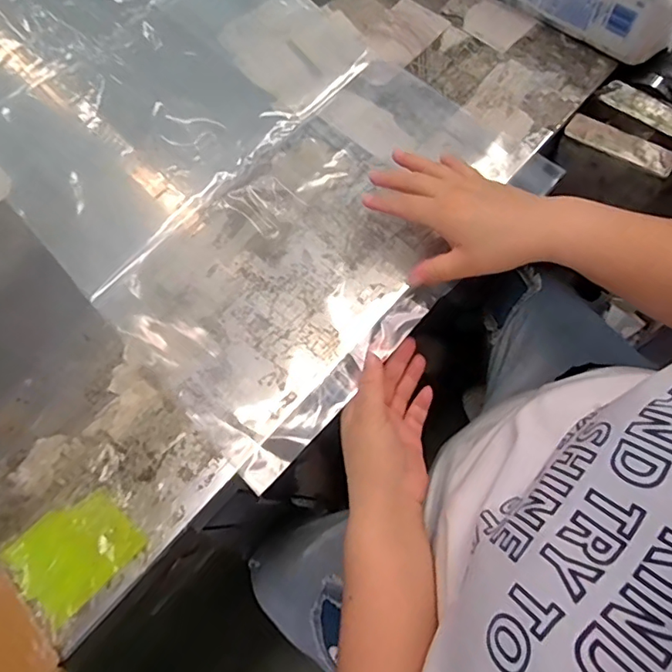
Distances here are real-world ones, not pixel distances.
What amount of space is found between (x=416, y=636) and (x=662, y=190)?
46.2 centimetres

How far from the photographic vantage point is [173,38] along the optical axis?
591mm

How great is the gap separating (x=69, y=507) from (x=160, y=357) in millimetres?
130

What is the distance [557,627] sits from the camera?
0.248 meters

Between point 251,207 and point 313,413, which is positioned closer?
point 313,413

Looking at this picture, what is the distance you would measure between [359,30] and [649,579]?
0.590m

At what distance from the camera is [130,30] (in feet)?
1.950

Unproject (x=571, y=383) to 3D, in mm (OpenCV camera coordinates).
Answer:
(189, 35, 408)

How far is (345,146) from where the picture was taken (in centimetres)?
51.8

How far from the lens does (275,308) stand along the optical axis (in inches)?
18.79

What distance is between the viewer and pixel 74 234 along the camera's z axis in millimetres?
526

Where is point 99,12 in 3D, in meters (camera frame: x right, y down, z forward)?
(-0.296, -0.408, 0.616)

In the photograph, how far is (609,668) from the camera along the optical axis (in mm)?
225

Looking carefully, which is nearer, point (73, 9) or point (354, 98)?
point (354, 98)

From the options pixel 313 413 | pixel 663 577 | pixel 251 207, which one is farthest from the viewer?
pixel 251 207

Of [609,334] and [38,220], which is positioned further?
[609,334]

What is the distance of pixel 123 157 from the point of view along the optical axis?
53.9cm

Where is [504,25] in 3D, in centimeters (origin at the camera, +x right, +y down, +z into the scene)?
(19.7, -36.4, 54.1)

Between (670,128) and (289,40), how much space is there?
17.11 inches

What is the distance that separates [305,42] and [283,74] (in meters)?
0.054

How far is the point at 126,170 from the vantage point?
536 millimetres

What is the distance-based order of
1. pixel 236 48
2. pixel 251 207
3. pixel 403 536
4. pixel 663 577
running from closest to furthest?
pixel 663 577 < pixel 403 536 < pixel 251 207 < pixel 236 48

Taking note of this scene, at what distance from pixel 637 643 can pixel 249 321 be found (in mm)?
352
